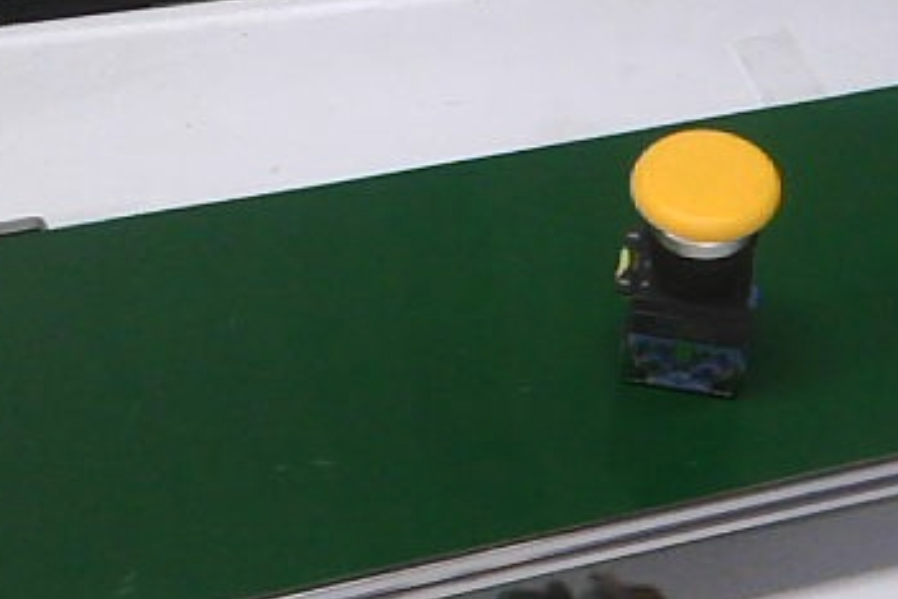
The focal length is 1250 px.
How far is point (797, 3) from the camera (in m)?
0.596
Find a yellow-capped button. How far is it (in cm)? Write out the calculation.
Position in the image: (707, 187)
Edges: (631, 176), (778, 195)
Span in pixels = sqrt((778 - 631)^2 + (195 - 176)^2) = 148 px
Real span ≈ 3.7 cm
Depth = focal length * real span / span in pixels = 1250 * 3.7 / 148 = 31.2 cm
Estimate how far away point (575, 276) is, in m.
0.398
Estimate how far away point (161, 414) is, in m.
0.363
